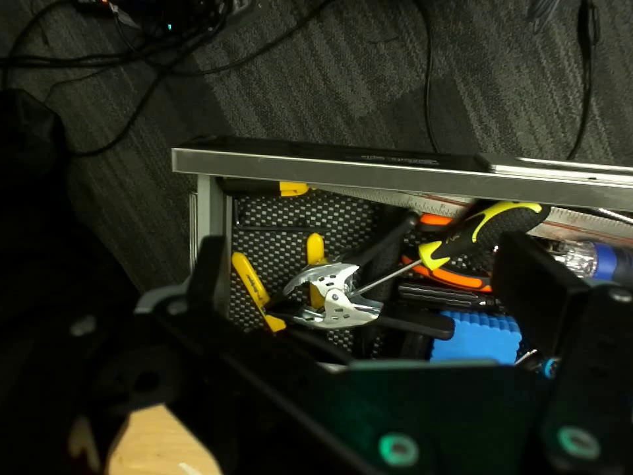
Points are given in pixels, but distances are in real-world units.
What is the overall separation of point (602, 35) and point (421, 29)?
402mm

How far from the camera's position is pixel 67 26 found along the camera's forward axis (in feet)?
4.126

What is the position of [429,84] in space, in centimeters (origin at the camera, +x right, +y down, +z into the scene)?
(27.2, -37.1, 118.6)

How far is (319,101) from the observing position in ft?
4.025

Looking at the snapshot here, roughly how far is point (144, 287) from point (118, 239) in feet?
0.544

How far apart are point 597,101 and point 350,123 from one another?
0.575 metres

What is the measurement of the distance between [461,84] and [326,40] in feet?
1.125

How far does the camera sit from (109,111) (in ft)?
4.292

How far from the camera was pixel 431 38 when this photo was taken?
45.58 inches

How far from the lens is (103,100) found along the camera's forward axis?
1.302m

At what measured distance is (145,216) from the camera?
4.525 ft

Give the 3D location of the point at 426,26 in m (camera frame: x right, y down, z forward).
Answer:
(0.258, -0.495, 1.151)

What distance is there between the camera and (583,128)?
117.7 cm

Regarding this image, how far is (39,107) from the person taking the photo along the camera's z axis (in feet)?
4.217

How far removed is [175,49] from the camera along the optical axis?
123.8 centimetres

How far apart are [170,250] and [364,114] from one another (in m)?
0.672

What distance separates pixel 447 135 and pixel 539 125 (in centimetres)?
21.1

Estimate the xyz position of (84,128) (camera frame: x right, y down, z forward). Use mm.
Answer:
(-652, -304, 1331)
